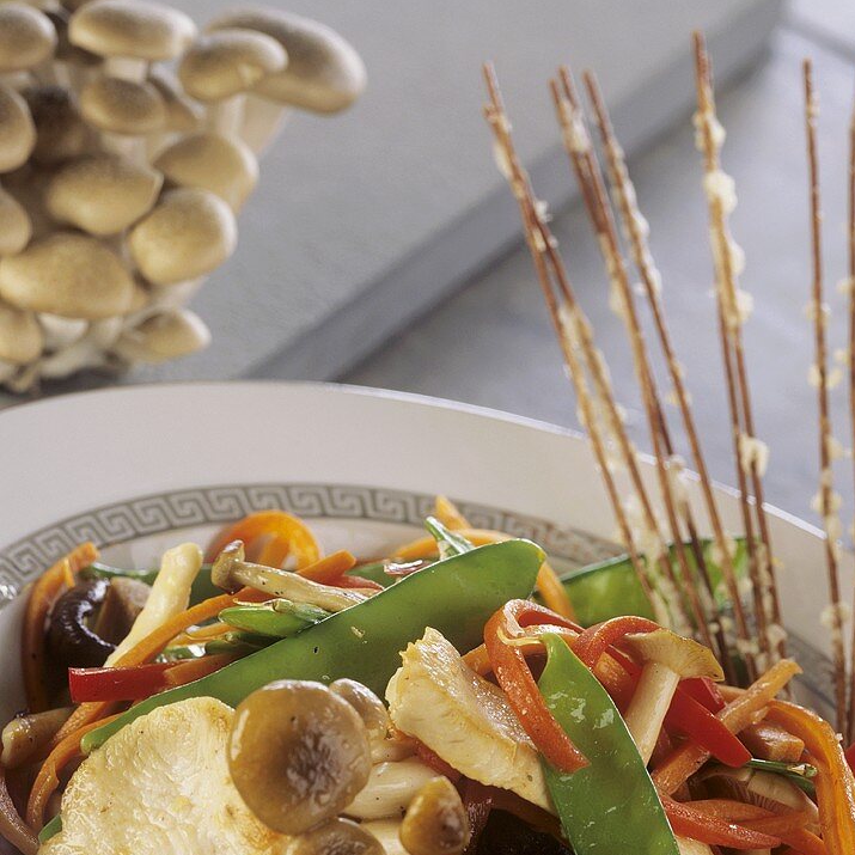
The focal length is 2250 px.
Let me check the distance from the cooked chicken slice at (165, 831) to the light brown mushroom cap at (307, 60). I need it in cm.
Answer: 20.3 centimeters.
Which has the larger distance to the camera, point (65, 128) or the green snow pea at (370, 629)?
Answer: Point (65, 128).
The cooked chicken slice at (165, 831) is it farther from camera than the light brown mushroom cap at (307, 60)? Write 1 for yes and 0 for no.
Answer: 0
